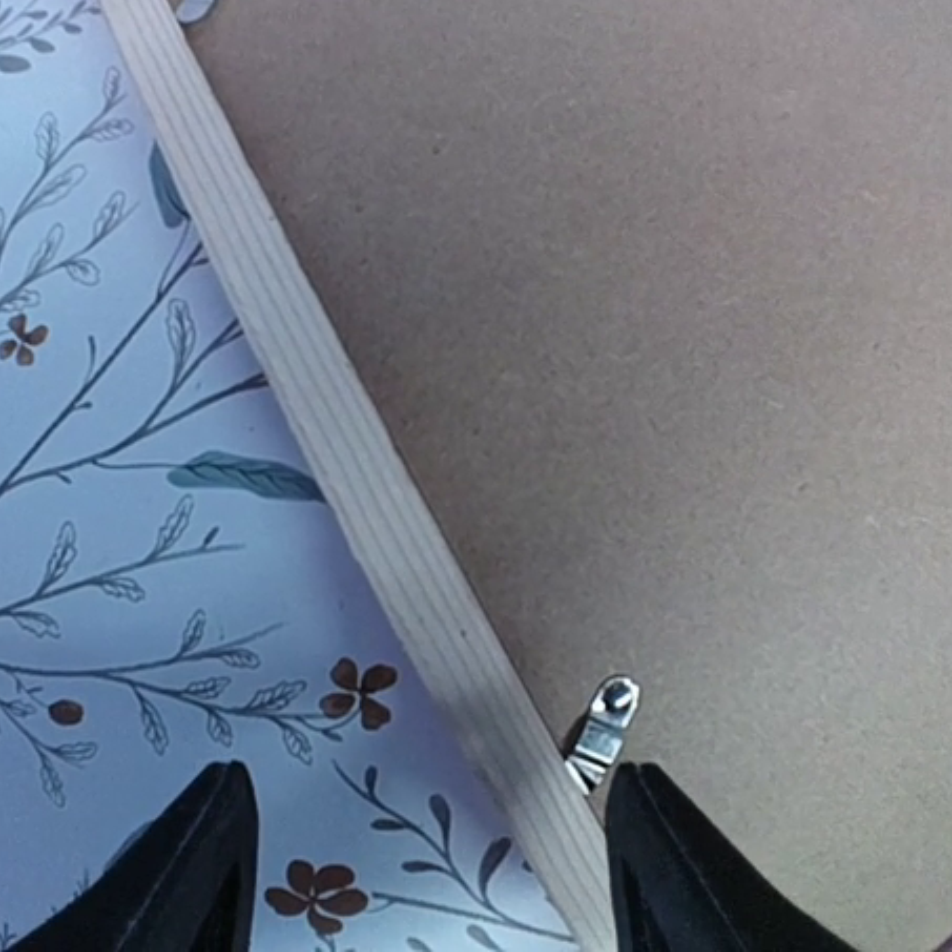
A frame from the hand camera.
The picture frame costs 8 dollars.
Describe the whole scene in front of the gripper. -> A pale strip with fine lengthwise lines, like the edge of a frame or board, runs diagonally across the view. On its left is a bluish-white surface printed with leafy branches and reddish-brown flowers, and on its right is a plain brown board with a small shiny metal fitting beside the strip. Two dark gripper fingers reach in from the bottom.
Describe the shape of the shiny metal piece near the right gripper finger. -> It is a small, narrow tab with a rounded end.
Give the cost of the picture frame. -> 8 dollars
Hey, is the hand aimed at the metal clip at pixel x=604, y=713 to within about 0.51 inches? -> no
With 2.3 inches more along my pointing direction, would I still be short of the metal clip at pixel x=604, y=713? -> no
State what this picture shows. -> It shows a brown board with a pale striped edge and a small metal fitting, next to a floral-patterned surface, with two dark gripper fingers in view.
